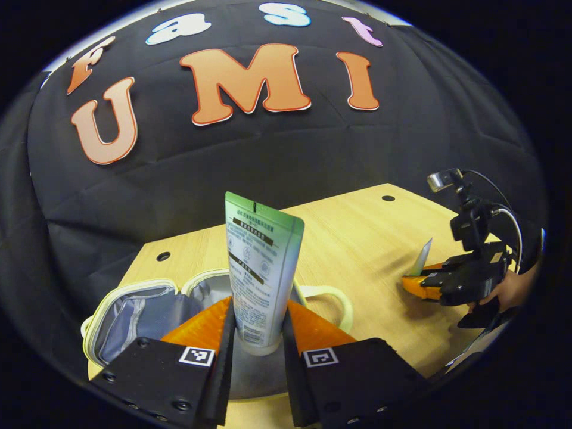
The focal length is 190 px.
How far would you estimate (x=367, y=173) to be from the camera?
2.473 feet

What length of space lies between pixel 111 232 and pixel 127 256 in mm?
149

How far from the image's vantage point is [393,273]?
36.0 centimetres

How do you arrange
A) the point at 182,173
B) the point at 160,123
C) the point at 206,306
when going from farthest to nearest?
1. the point at 182,173
2. the point at 160,123
3. the point at 206,306

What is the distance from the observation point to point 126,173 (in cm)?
46.4

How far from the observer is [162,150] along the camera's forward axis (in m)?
0.477

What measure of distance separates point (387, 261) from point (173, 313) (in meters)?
0.468

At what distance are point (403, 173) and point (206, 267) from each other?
37.80 inches

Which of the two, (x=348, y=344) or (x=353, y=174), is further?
(x=353, y=174)

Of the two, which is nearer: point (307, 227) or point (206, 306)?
point (206, 306)

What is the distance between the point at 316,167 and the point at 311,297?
0.512 metres

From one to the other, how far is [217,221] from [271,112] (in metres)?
0.479

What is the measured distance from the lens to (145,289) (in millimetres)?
322

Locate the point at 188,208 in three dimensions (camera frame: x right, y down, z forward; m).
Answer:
(-0.346, -0.027, 0.617)

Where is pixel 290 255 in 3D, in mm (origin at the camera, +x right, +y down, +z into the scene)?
(2, 20, 80)

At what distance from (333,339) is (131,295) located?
18.95 inches

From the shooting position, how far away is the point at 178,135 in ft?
1.542

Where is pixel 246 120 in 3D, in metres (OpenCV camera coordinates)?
(-0.111, -0.332, 0.513)

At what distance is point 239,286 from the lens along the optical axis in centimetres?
9.7

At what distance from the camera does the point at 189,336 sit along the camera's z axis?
7.3 centimetres

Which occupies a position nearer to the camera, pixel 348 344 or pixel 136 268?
pixel 348 344

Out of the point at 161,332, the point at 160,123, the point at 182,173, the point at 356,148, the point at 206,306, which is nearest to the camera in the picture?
the point at 161,332

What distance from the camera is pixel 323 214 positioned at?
65.2cm
